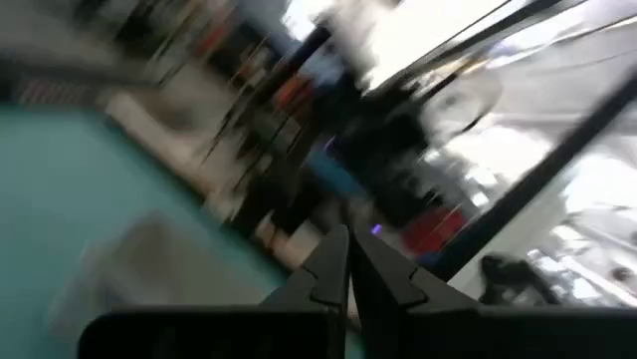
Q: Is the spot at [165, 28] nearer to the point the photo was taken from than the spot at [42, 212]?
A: no
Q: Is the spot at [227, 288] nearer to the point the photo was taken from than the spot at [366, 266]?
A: no
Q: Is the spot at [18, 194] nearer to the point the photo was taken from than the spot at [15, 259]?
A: no
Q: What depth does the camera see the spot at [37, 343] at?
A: Somewhere near 30.9 cm.
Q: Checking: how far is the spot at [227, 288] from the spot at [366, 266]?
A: Looks like 41.6 cm.
